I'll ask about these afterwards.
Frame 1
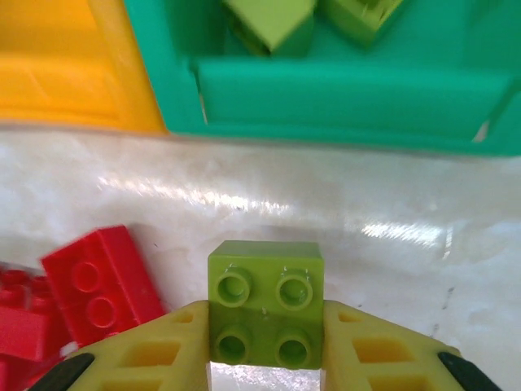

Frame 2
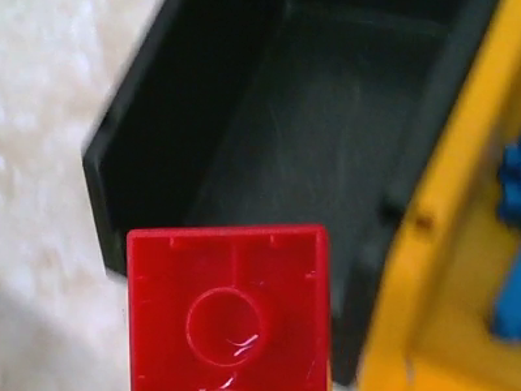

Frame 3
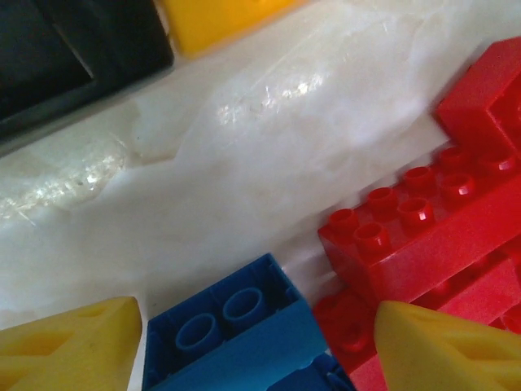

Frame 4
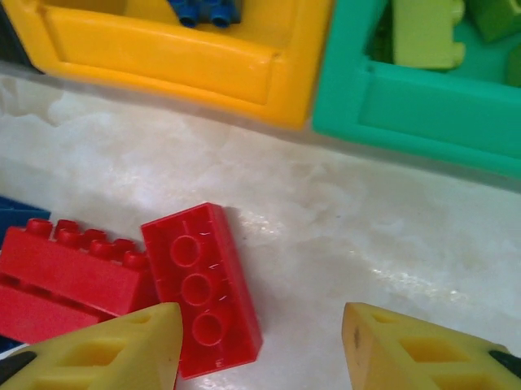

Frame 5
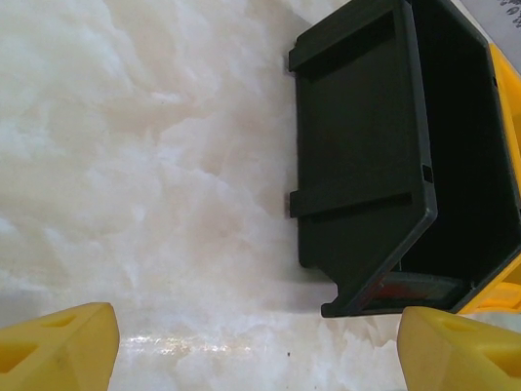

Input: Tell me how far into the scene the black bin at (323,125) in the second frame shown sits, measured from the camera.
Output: 0.255 m
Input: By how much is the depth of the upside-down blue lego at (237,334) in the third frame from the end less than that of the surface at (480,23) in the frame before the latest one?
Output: 0.044 m
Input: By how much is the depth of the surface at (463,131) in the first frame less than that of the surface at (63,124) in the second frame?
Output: 0.208 m
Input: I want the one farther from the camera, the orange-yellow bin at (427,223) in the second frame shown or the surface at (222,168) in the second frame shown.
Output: the surface at (222,168) in the second frame shown
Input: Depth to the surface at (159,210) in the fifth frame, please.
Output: 0.161 m
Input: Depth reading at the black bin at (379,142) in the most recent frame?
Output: 0.178 m
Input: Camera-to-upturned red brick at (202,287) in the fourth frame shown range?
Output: 0.127 m
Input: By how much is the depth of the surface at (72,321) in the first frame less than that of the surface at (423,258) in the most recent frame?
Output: 0.128 m
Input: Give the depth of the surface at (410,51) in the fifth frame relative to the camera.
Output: 0.169 m
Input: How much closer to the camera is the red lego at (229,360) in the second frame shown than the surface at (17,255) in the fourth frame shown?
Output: 0.055 m
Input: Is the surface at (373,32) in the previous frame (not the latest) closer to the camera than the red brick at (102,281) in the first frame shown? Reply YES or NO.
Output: YES
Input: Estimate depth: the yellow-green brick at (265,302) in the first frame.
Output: 0.084 m
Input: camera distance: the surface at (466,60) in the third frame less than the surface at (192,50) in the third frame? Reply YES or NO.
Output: NO
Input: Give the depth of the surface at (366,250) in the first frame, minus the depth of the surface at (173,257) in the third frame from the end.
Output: 0.033 m
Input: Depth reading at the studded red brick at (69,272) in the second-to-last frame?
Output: 0.127 m
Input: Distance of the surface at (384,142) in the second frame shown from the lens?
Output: 0.243 m
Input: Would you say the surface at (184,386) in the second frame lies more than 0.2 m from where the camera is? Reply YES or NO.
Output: NO
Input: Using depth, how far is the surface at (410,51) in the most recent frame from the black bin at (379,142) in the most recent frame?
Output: 0.042 m
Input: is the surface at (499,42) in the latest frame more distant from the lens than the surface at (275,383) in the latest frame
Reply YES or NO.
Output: YES
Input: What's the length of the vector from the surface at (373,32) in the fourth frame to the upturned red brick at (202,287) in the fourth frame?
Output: 0.107 m
